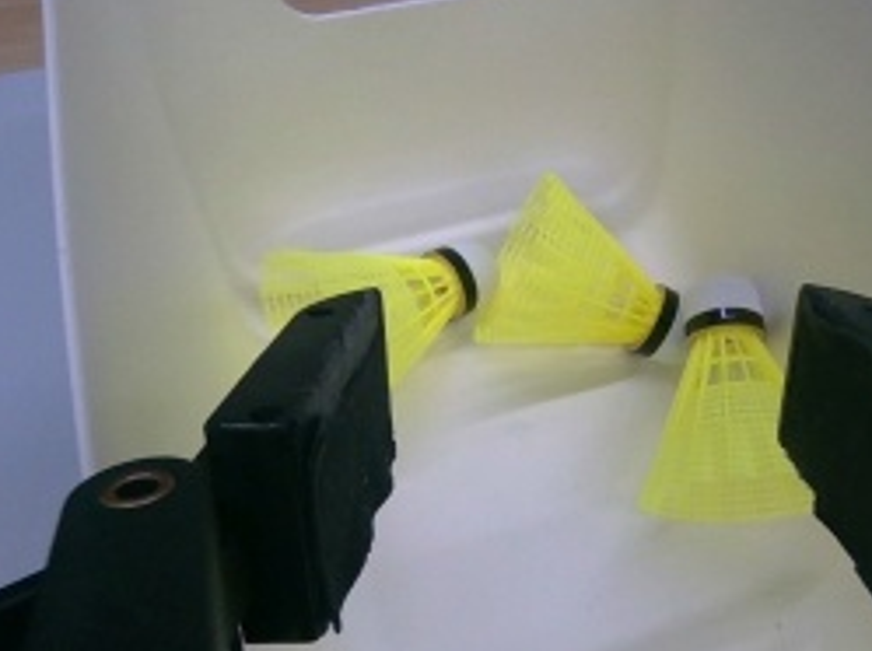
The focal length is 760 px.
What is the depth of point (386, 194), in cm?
29.9
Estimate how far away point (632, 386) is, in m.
0.287
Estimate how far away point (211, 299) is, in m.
0.259
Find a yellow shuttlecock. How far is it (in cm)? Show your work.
Position in the image: (576, 295)
Edge pixels: (576, 340), (584, 207)
Size in pixels = √((584 - 576)² + (340 - 207)²) = 133 px
Physical size ≈ 4.7 cm
Distance = focal length × physical size / size in pixels = 760 × 4.7 / 133 = 26.9 cm
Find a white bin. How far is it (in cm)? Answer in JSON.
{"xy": [583, 645], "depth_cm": 24.9}
